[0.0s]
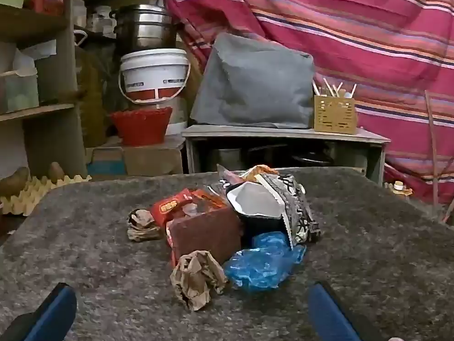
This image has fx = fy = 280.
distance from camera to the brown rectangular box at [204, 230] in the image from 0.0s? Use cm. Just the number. 31.0
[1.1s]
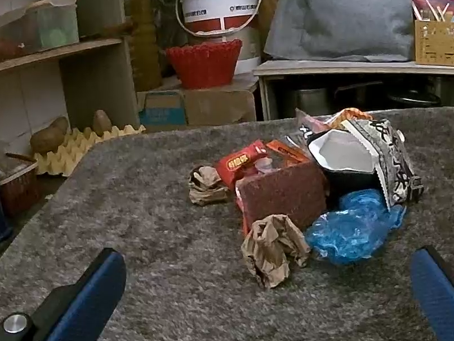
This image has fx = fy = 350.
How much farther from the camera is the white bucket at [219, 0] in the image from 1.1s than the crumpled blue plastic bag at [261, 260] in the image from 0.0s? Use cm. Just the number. 83.9
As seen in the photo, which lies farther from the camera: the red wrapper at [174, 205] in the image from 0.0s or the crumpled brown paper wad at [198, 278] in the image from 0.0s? red wrapper
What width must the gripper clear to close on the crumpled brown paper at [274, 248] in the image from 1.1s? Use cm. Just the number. 5.1
